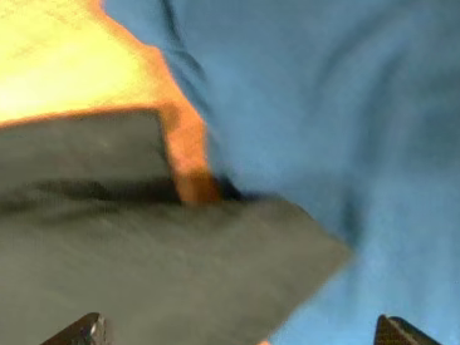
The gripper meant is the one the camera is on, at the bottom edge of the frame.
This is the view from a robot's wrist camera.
(1) What lateral and vertical jog brings the TCP onto the line toward the bright-blue garment at (416, 90)? I need it in inches.
Solution: Right by 5.2 in; up by 0.2 in.
(2) the black garment at (23, 228) less than 4 in from the end effector fingertips
(yes/no)
Solution: No.
(3) How far forward along the gripper's pointing direction does the bright-blue garment at (416, 90) sit relative to the gripper's fingertips? I need it in inches.
Solution: 9.7 in.
